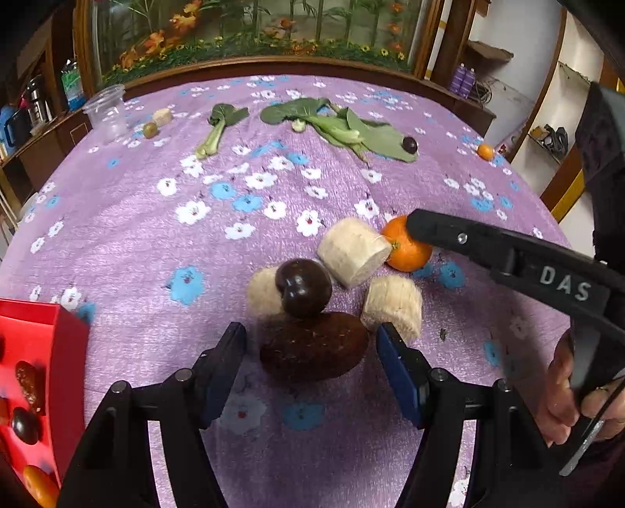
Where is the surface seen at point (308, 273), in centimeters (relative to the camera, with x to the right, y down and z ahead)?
(-0.1, 0.5, 10.8)

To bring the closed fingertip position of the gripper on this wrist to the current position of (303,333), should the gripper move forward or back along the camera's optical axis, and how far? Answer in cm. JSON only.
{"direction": "back", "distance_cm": 2.8}

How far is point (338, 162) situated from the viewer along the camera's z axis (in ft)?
0.736

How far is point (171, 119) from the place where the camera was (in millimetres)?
274

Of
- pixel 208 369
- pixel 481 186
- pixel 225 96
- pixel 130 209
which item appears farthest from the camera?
pixel 225 96

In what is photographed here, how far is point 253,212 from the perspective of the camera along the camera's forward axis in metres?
0.174

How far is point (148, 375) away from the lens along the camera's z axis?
9.9 cm

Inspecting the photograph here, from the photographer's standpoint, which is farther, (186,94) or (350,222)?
(186,94)

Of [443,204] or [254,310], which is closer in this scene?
[254,310]

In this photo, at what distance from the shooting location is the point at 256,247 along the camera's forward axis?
0.156 metres

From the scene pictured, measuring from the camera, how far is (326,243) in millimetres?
135

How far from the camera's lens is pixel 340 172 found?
0.702 ft

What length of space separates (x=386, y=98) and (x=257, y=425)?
1.970ft

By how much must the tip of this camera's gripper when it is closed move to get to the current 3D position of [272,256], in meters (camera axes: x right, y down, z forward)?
(-0.025, -0.039, 0.023)

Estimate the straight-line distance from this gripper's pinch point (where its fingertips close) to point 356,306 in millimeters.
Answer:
30

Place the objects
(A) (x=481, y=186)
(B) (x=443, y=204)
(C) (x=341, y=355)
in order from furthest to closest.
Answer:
1. (A) (x=481, y=186)
2. (B) (x=443, y=204)
3. (C) (x=341, y=355)

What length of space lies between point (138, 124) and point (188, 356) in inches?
15.64

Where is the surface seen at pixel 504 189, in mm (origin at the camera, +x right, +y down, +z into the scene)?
(299, -114, 272)

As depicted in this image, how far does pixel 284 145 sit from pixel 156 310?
0.659 feet

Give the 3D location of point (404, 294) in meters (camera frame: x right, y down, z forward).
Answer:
(0.049, 0.017, 0.119)

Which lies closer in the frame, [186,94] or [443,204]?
[443,204]

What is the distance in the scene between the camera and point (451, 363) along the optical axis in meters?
0.122

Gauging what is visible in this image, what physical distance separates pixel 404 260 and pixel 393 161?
0.160 m

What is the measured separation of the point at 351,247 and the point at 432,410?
0.088 metres

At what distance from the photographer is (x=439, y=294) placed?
15.1 cm

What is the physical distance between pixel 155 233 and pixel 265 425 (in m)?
0.151

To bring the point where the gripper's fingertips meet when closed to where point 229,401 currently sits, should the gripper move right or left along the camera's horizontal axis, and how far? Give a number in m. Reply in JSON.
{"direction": "left", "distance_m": 0.041}
